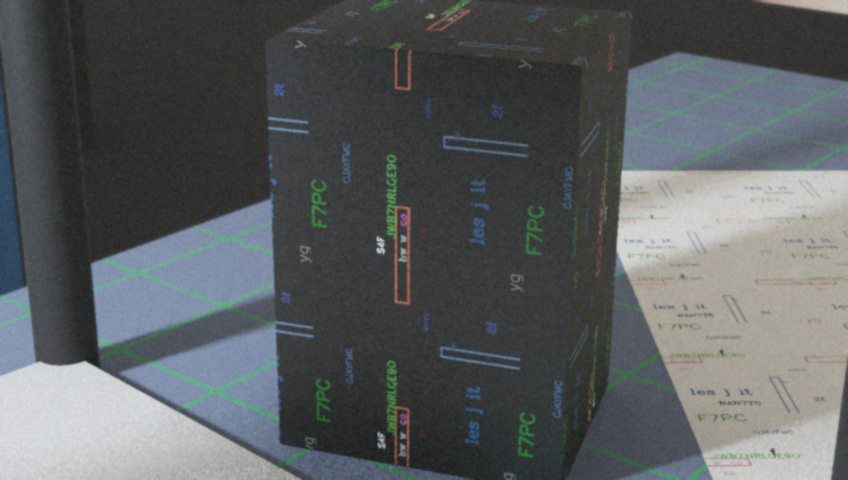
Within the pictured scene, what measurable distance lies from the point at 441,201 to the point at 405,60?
38 millimetres

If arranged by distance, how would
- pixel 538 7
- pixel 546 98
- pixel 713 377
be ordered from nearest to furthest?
pixel 546 98 < pixel 538 7 < pixel 713 377

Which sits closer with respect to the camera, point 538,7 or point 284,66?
point 284,66

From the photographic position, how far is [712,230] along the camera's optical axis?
1.853 feet

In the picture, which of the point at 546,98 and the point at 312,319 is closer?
the point at 546,98

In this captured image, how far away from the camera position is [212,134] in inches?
134.61

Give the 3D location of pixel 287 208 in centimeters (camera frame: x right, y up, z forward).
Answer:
(-3.7, 0.9, 36.8)

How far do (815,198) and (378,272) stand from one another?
0.997ft

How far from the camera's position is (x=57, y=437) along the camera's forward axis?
1.265 feet

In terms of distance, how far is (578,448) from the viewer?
39.2 centimetres

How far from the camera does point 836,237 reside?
0.558 meters

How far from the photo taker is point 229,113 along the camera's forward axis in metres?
3.598

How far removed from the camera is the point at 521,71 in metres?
0.333

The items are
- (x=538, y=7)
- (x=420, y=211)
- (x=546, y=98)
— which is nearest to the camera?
(x=546, y=98)

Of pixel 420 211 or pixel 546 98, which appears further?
pixel 420 211

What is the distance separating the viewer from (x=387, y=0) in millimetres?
400

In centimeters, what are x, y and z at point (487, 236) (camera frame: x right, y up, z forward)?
(1.7, 0.1, 35.2)

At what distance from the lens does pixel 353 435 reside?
0.387 meters

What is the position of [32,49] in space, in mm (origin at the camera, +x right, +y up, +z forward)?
(-114, 55, 390)

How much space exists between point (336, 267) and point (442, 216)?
36mm

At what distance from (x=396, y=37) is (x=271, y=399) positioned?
131 millimetres

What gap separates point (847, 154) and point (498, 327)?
36.5 centimetres

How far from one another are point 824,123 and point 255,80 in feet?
10.851
